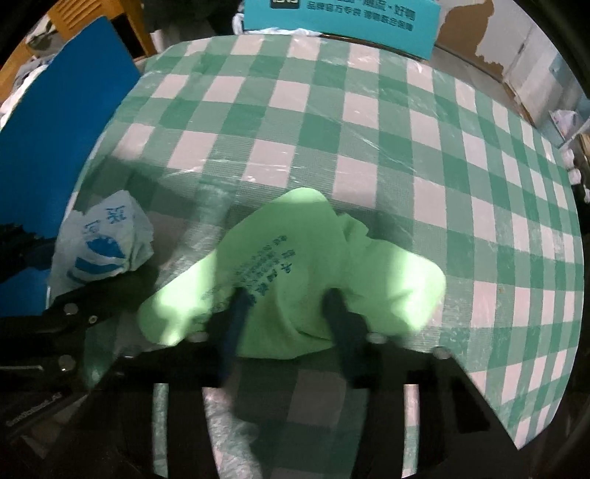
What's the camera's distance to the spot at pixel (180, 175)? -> 143 mm.
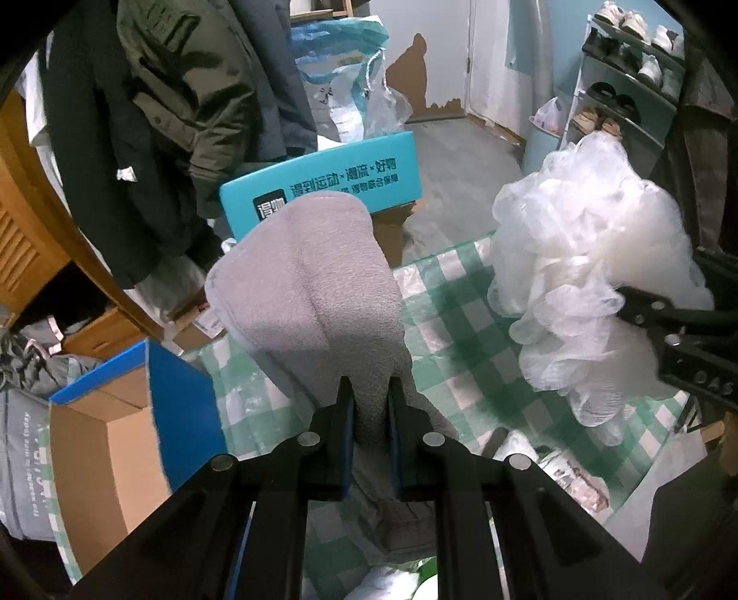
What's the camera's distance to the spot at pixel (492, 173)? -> 1086 mm.
